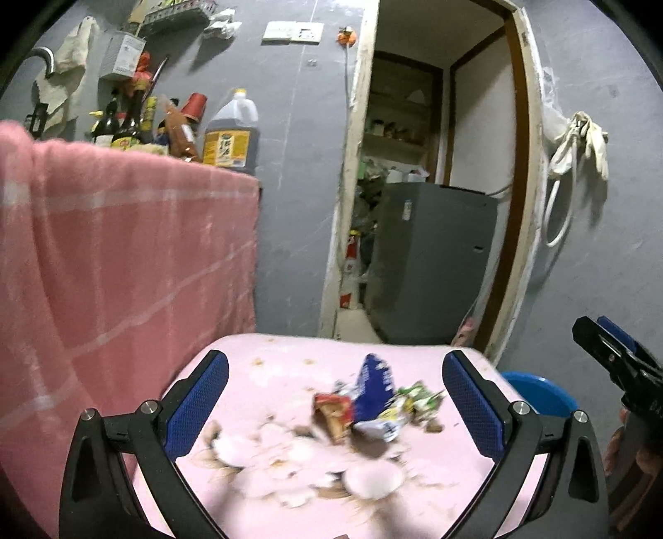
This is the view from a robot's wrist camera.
nearest to cam (point 255,395|point 431,88): point 255,395
point 281,165 depth estimate: 0.62 m
point 417,245 depth (from camera): 1.09 m
point 382,259 camera range: 1.42 m
distance camera to point 519,236: 0.78 m
point 372,373 distance from lens: 0.28 m
point 382,259 distance from point 255,395: 1.25 m
